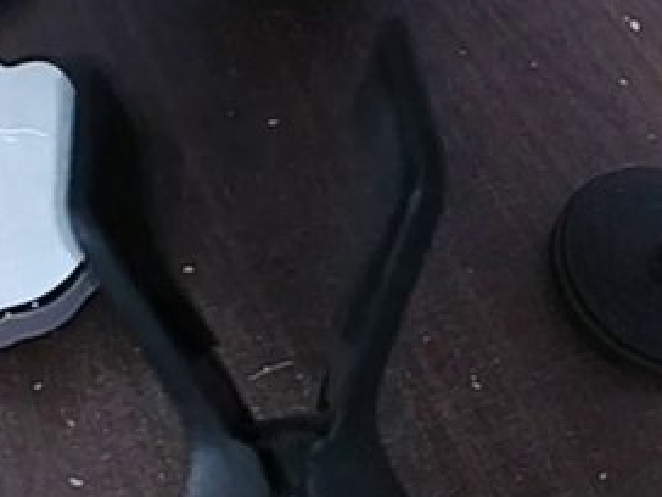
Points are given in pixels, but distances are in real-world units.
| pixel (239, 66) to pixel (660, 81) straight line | 240 millimetres |
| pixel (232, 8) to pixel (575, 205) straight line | 215 millimetres |
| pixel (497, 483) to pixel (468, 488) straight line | 12 millimetres |
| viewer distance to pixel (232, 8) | 442 millimetres |
